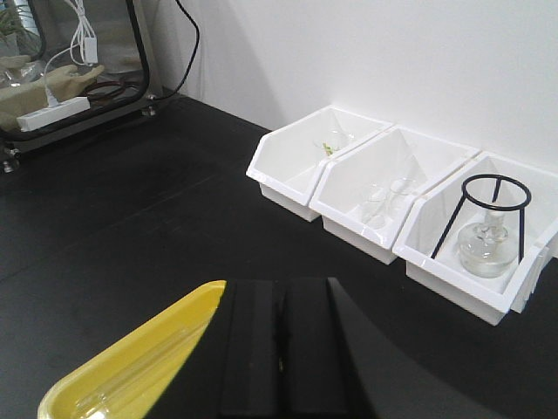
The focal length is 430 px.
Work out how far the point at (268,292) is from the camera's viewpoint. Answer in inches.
4.1 inches, roughly.

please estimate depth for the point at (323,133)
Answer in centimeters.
I'd estimate 87.6 centimeters.

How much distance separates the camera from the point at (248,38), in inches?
Looks like 39.1 inches.

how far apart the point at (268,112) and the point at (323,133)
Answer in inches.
~9.0 inches

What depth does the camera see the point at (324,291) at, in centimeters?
I'd estimate 10.6 centimeters.

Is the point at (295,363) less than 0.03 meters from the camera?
no

